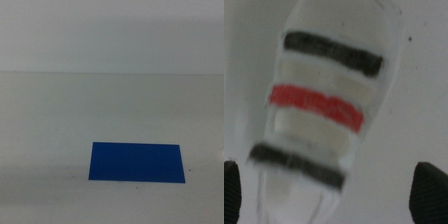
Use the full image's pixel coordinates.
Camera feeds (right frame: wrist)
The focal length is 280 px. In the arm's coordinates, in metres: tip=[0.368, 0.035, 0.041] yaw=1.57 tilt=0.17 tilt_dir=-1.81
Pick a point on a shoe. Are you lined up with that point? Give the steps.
Shoe: pixel (324, 105)
Spot straight below the gripper: (322, 189)
Offset right in the image ≈ 0.001 m
Offset up in the image ≈ 0.037 m
Image right, in the arm's axes = (cos(yaw), sin(yaw)) = (cos(1.57), sin(1.57)) = (0.001, 1.000)
Image up, in the arm's axes = (-sin(yaw), cos(yaw)) = (-1.000, 0.001)
Move = offset right × image right + offset up × image up = 0.001 × (0.001, 1.000) + 0.037 × (-1.000, 0.001) = (-0.037, 0.001) m
Target = tip + move = (0.368, 0.035) + (-0.037, 0.001) = (0.331, 0.036) m
Distance to move = √((-0.037)² + 0.001²) = 0.037 m
Lined up (within 0.02 m)? 0.037 ≥ 0.02, so no
